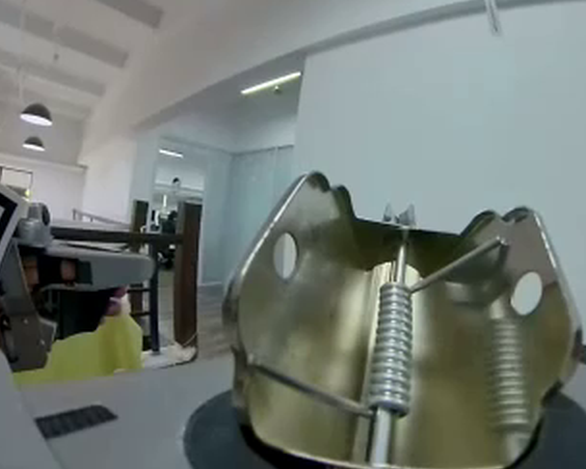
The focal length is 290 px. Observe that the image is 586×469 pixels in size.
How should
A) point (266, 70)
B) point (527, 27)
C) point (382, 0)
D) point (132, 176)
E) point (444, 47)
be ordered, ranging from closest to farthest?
point (527, 27) → point (444, 47) → point (382, 0) → point (266, 70) → point (132, 176)

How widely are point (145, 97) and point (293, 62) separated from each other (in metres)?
2.662

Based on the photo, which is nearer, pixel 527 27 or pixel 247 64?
pixel 527 27

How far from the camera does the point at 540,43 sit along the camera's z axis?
64.2 centimetres

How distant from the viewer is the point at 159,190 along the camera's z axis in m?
5.105

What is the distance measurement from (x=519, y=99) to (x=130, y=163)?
4971mm

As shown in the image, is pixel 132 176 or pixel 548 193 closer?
pixel 548 193

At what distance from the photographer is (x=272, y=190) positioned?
14.889 feet

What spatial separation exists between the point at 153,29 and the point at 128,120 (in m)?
1.392

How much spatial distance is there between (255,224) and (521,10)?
14.612ft

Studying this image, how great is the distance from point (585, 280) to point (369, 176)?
2.987 ft

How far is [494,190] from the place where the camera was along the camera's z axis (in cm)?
80.8

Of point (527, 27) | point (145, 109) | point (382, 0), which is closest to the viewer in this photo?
point (527, 27)

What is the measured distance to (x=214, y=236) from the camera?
17.719 feet

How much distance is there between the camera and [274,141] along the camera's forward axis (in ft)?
14.669

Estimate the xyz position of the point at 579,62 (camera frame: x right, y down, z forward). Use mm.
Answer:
(941, -584, 551)

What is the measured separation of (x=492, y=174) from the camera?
81.1 cm

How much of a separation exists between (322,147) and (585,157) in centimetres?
112.4

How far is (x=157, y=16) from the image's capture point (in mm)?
3605

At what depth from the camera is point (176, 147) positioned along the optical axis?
16.433ft

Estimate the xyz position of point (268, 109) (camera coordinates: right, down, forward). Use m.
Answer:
(-0.430, -1.833, 4.195)

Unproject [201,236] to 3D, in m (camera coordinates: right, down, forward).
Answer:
(-1.584, 0.050, 5.253)

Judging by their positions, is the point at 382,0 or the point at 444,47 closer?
the point at 444,47
